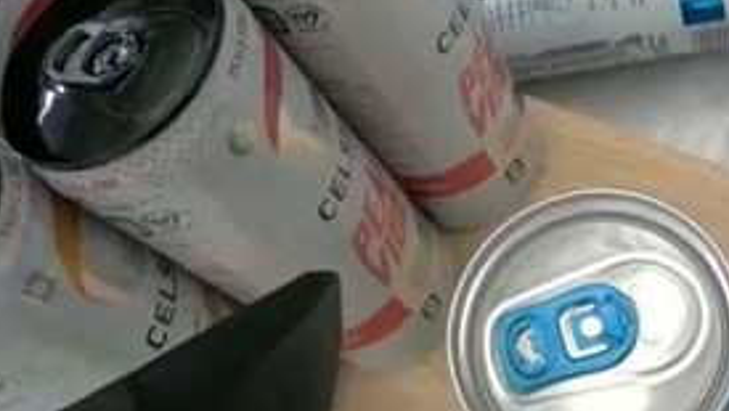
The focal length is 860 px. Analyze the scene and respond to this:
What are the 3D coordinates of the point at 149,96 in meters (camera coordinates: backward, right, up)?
(-0.181, -0.043, 0.022)

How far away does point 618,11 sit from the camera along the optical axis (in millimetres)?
324

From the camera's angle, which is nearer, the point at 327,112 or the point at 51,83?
the point at 51,83

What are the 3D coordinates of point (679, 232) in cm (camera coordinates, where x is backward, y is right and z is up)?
(-13.9, 5.3, -0.5)

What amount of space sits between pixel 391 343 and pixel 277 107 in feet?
0.358

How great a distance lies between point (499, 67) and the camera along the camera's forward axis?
26.2 centimetres

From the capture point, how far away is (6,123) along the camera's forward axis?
19.2 cm

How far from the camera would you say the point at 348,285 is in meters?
0.242

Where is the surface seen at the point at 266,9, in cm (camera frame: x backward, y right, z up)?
(-20.5, -2.2, 4.6)

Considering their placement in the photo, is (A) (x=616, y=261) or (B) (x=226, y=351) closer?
(B) (x=226, y=351)

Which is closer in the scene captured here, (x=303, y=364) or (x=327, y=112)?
(x=303, y=364)

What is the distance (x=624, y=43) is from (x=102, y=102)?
219 mm

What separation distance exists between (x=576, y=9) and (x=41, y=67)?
0.208m

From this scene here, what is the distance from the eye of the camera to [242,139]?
18.7cm

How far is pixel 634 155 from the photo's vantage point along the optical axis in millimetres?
296

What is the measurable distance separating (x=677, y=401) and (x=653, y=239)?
2.7 centimetres

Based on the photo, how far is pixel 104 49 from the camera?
0.192 meters

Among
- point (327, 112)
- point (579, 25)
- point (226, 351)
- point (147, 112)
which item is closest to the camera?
point (226, 351)

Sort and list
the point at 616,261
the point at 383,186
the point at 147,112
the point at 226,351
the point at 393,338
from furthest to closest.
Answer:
the point at 393,338 → the point at 383,186 → the point at 147,112 → the point at 616,261 → the point at 226,351

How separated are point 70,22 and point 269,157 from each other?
5.3 centimetres

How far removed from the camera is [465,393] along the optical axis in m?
0.143

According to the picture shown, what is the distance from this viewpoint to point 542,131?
31.4cm

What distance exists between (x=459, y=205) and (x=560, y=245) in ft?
0.466
